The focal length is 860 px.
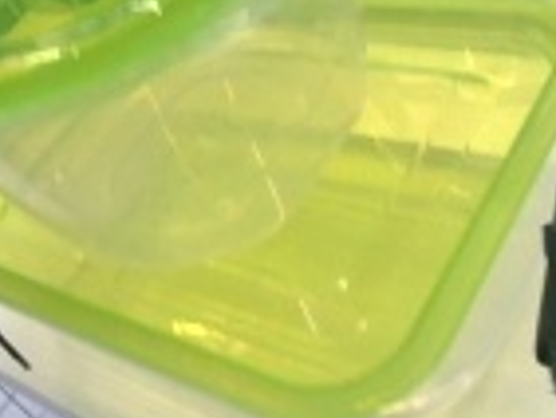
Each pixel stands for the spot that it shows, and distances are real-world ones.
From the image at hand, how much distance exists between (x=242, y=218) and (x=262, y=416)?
4.5 centimetres

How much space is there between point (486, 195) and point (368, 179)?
0.107ft

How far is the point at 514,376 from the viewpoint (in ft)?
0.604

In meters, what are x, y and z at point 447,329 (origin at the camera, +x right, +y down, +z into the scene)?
(0.026, 0.019, 0.139)

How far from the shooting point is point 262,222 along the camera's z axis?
0.575 feet

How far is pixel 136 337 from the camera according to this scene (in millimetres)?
162

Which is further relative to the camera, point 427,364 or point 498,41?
point 498,41

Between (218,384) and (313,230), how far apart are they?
4.2 cm

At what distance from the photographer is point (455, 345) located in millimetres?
138

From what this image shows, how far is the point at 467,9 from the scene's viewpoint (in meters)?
0.194

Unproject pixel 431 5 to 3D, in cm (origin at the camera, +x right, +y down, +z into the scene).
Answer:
(3.4, -4.6, 19.8)

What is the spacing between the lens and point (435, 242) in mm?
161

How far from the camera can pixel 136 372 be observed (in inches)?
8.68

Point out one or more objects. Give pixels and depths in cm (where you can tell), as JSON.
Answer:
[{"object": "larger lime-green tub", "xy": [384, 250], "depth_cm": 16.6}, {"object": "small lime-green lidded tub", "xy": [116, 13]}]

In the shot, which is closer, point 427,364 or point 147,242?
point 427,364

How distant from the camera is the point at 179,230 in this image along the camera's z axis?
0.170 meters

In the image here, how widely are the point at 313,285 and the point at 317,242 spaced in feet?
0.040
